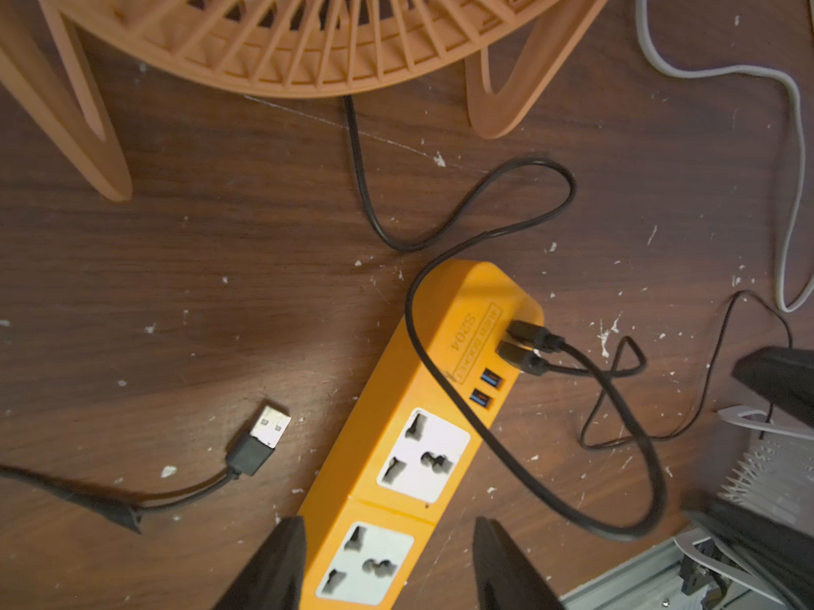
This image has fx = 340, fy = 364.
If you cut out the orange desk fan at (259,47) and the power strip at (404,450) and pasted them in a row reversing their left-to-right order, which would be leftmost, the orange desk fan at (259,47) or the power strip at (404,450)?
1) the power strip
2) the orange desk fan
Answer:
1)
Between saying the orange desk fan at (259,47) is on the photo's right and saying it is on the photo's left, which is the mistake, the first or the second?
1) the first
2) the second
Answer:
1)
